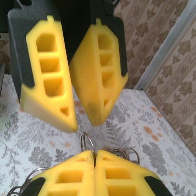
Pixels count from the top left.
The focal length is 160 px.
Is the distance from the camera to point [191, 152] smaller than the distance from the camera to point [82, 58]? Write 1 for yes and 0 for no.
0
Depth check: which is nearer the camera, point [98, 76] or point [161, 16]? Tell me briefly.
Point [98, 76], by the look of it.
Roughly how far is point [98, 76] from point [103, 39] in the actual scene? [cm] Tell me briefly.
Somewhere around 2.6 cm.
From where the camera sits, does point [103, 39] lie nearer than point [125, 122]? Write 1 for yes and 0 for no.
1
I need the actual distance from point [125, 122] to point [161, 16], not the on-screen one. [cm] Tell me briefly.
I'd say 50.4 cm.
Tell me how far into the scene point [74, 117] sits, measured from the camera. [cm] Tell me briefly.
Approximately 8.9 cm.
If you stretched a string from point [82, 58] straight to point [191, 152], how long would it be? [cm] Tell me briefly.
Roughly 71.4 cm in a straight line.
